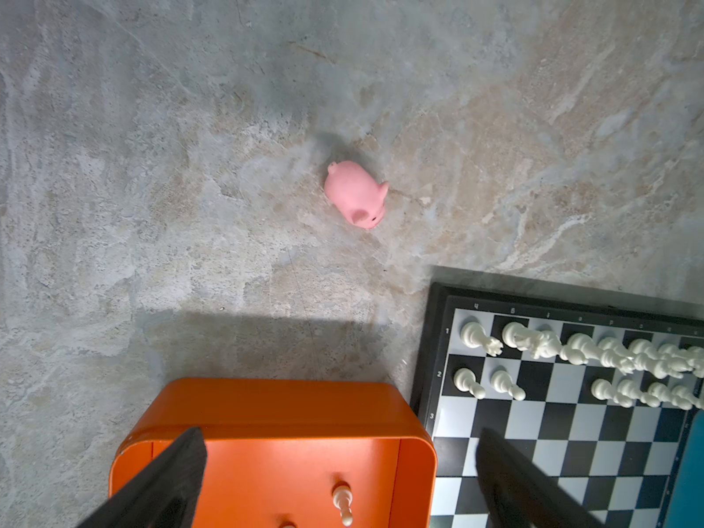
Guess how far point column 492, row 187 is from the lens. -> 23.7 centimetres
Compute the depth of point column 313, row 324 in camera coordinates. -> 21.8 centimetres
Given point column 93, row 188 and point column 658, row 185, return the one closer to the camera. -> point column 93, row 188
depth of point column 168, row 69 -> 18.1 centimetres
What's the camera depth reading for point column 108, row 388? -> 19.2 centimetres
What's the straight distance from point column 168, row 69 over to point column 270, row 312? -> 15.7 centimetres
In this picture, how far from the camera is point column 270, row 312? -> 21.0 centimetres
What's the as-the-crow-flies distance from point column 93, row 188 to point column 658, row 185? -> 43.6 centimetres
